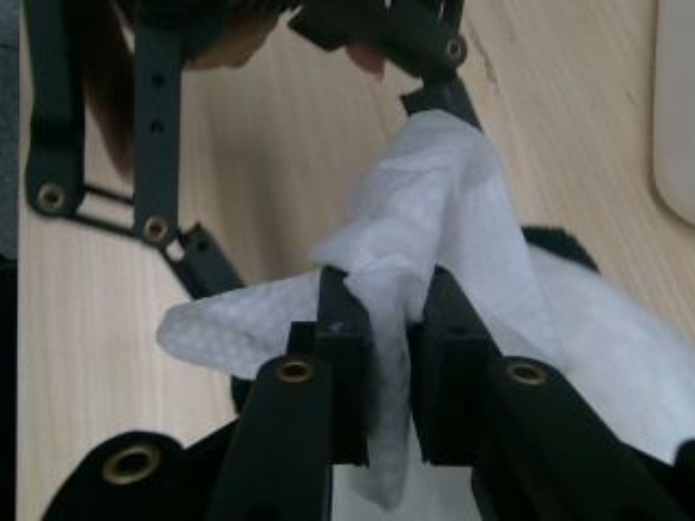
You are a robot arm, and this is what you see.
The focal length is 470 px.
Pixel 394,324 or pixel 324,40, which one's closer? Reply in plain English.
Closer: pixel 394,324

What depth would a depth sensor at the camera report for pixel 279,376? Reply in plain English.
Close to 2.6 in.

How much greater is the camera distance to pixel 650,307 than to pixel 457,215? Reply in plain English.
Pixel 650,307 is farther by 5.2 in.

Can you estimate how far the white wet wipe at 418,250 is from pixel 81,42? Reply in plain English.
About 3.5 in, straight-line.

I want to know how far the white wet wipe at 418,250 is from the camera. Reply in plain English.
Its depth is about 3.5 in.

